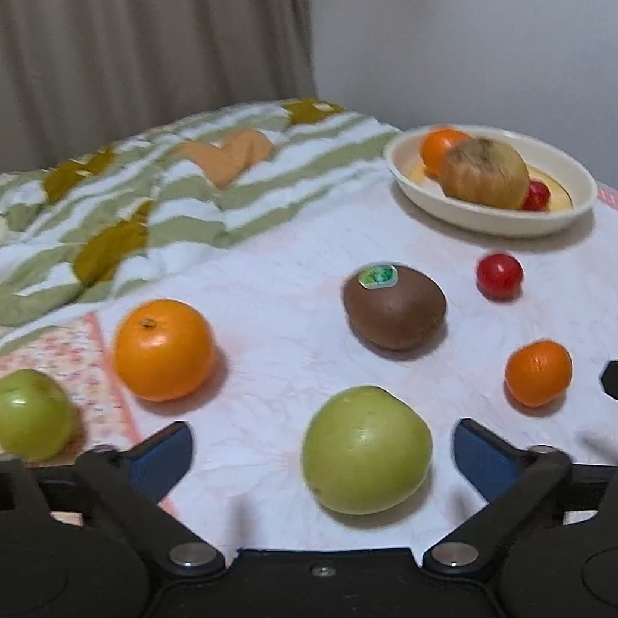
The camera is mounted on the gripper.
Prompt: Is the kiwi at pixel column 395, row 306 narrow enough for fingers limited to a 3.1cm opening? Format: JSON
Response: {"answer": false}

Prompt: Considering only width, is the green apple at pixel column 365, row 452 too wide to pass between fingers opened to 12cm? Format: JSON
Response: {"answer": false}

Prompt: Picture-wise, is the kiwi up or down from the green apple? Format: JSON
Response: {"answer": "up"}

